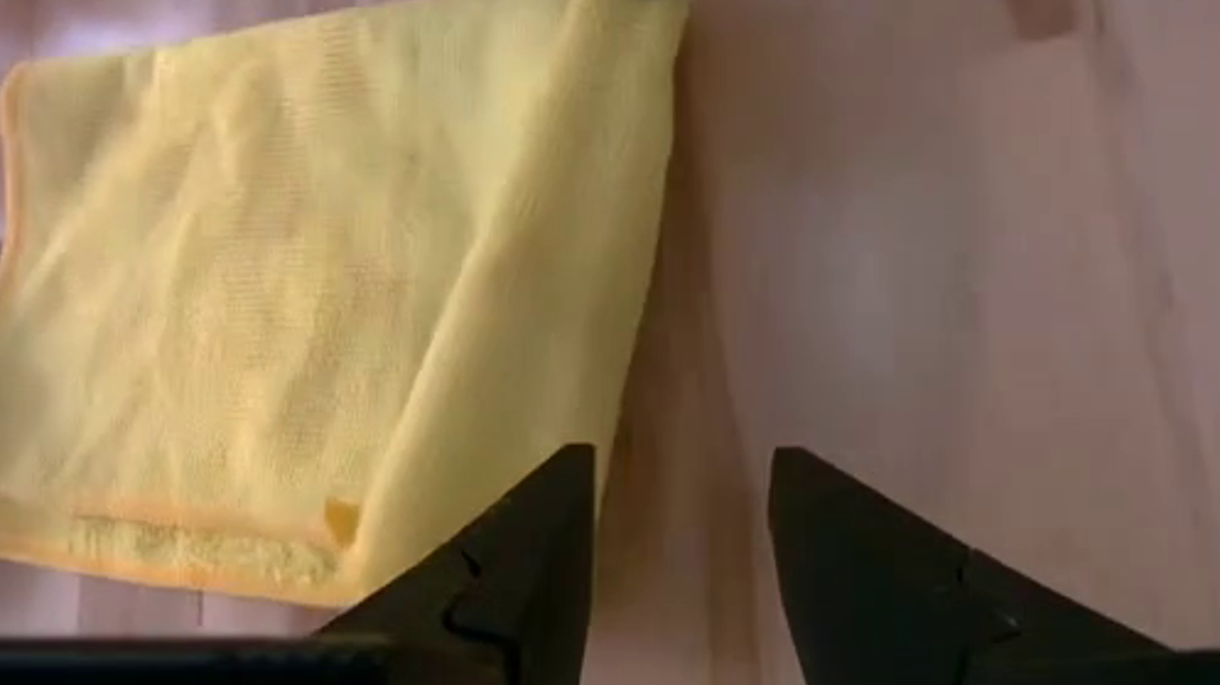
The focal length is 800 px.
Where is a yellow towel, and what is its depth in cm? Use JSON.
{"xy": [305, 332], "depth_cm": 18.8}
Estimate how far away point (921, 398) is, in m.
0.150
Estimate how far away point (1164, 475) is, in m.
0.135
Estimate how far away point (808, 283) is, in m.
0.162
